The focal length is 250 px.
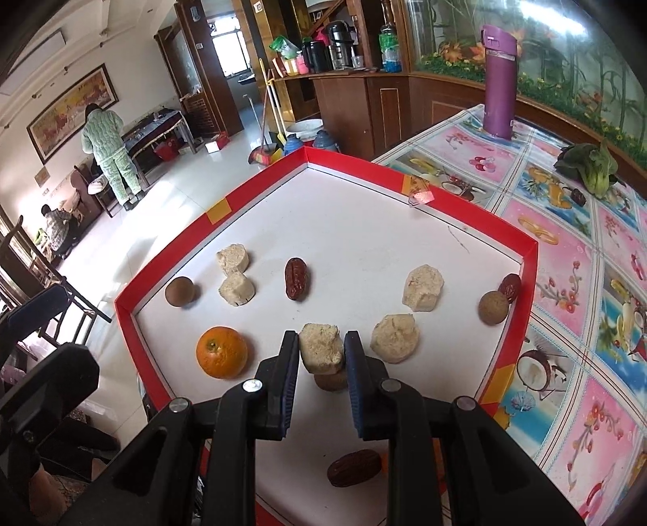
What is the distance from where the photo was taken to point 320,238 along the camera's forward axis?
0.21m

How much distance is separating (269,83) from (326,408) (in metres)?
2.09

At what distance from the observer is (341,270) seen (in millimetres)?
185

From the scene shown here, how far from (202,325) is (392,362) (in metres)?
0.14

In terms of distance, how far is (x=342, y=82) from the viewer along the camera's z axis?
1128 millimetres

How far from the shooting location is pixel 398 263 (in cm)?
18.2

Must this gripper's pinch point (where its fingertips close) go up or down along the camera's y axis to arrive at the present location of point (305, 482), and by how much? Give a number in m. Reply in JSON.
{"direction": "down", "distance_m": 0.078}

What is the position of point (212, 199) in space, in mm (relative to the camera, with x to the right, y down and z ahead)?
(-892, -608, 1855)

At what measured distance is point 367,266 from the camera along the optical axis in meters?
0.18

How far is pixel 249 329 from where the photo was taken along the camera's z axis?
164 millimetres

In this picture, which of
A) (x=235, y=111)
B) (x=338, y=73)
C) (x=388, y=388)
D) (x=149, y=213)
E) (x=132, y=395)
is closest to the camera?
(x=388, y=388)

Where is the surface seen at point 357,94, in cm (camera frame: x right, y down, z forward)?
(20.6, -101.4, 113.3)

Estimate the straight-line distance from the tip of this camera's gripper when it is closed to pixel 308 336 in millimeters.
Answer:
13

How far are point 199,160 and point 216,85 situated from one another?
111.4 cm

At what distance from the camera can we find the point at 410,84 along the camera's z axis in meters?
1.00

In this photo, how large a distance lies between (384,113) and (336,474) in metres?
1.54

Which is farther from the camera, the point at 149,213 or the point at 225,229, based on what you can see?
the point at 149,213

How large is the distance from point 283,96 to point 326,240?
1.99 m

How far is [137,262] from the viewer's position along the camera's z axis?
1586 millimetres

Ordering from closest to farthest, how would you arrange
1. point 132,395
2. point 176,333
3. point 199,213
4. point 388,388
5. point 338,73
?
1. point 388,388
2. point 176,333
3. point 132,395
4. point 338,73
5. point 199,213

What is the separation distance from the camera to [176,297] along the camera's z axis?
17.2 cm

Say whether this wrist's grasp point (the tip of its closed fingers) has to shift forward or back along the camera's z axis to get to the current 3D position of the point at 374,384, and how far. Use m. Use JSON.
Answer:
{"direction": "back", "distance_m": 0.048}

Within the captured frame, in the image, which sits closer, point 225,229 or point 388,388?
point 388,388

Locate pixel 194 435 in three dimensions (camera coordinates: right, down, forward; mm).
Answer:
(-41, 52, 60)

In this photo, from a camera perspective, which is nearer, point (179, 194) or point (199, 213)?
point (199, 213)

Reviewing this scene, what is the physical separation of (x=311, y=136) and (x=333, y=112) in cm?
23.1

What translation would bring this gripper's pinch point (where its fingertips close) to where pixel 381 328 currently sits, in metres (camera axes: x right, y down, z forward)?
(0.034, -0.005, 0.008)
